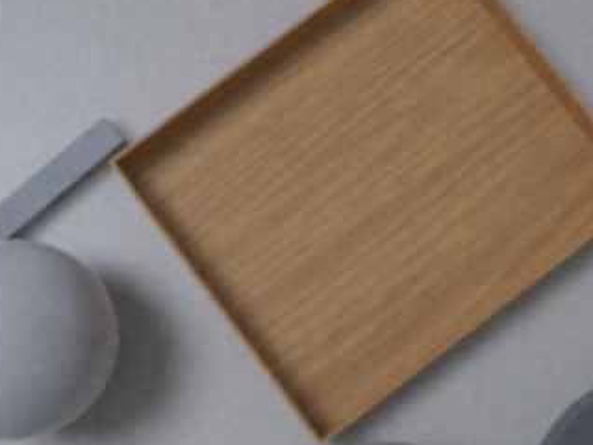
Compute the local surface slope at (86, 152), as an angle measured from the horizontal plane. around 1°
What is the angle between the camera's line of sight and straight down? around 9°
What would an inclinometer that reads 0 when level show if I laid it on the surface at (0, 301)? around 23°
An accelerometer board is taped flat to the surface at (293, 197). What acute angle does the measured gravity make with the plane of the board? around 90°
